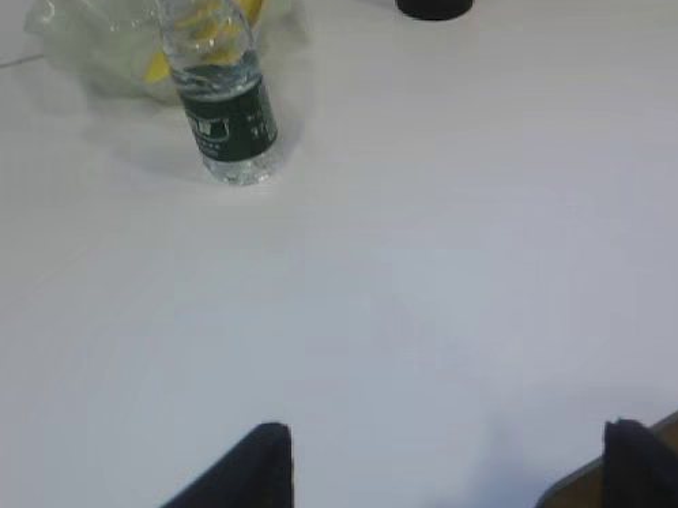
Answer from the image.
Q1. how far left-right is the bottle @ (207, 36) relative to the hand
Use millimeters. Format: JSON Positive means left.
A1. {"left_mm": 149}

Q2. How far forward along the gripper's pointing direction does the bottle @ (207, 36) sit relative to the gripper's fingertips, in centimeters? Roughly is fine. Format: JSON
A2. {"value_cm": 35}

